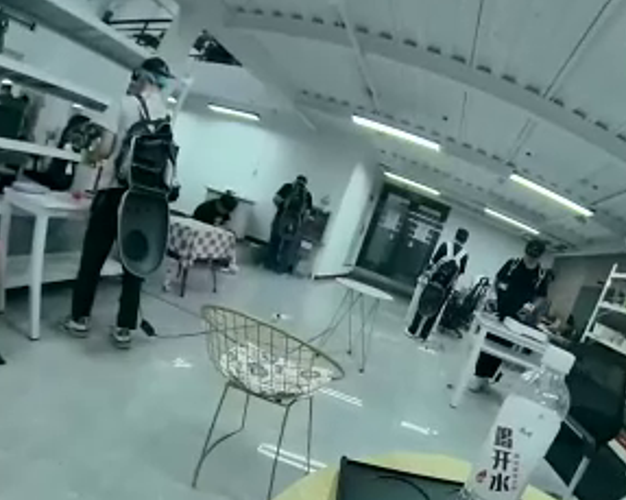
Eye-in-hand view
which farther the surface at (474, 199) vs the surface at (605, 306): The surface at (474, 199)
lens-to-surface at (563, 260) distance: 4.13 meters
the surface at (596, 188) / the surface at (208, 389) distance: 4.74 meters
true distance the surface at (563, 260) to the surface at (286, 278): 4.42 meters
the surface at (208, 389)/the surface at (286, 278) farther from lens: The surface at (286, 278)
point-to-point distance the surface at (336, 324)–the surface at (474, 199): 2.81 meters
